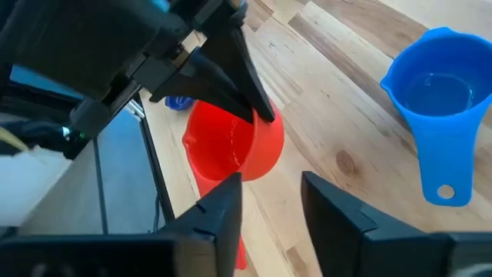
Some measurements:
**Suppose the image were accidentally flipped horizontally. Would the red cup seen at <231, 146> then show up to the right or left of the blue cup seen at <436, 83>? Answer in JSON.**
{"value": "right"}

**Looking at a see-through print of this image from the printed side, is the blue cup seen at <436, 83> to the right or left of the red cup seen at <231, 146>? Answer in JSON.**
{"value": "right"}

